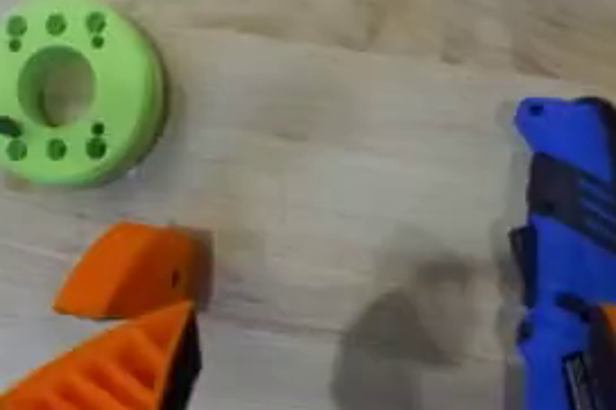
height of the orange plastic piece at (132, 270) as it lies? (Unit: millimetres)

86mm

